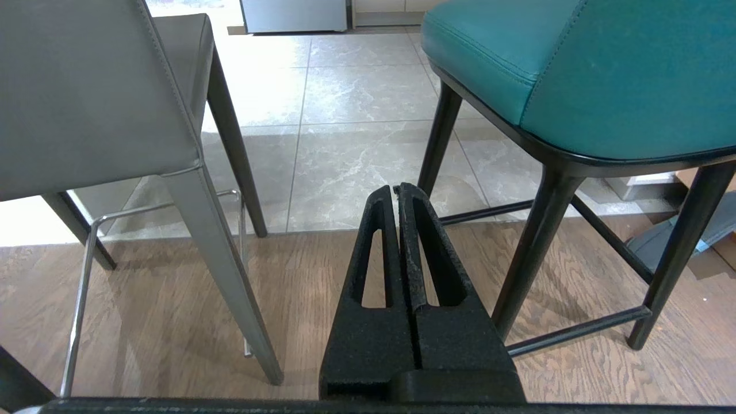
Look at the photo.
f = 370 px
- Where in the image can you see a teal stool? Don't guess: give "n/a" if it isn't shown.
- x=575, y=69
